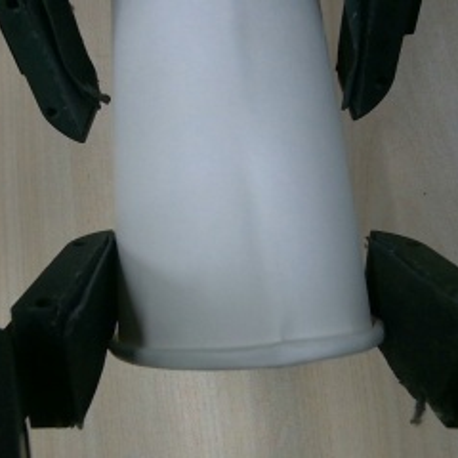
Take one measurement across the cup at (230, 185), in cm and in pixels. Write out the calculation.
Physical size ≈ 4.7 cm
Edge pixels: (115, 185), (350, 185)
Size in pixels = 350 - 115 = 235 px
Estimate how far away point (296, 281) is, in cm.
7.4
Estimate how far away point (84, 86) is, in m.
0.112
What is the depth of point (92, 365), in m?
0.077
